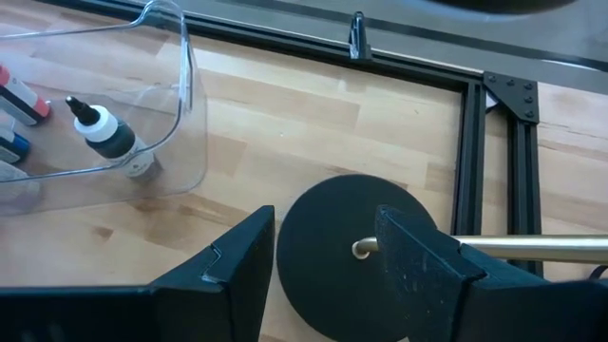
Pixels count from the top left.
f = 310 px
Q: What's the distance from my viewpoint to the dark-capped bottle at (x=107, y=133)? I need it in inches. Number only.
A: 10.1
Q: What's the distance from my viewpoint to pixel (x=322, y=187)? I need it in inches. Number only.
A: 11.9
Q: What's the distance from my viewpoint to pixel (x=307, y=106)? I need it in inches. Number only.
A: 14.8
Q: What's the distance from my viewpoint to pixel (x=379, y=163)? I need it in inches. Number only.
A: 13.5
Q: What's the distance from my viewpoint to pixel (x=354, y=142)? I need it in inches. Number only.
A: 13.9
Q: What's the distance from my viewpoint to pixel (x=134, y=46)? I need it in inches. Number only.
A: 16.5
